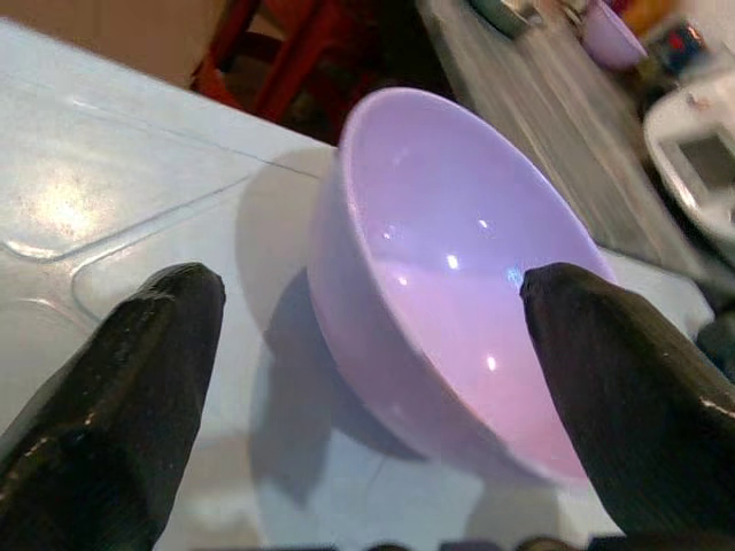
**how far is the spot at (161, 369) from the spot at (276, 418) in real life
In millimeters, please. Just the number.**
79

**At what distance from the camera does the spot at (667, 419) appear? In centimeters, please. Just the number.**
6

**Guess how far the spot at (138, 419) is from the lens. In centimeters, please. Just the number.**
6

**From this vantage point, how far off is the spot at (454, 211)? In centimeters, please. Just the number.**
21

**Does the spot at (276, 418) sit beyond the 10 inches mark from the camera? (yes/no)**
no

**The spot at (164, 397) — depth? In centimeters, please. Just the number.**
7

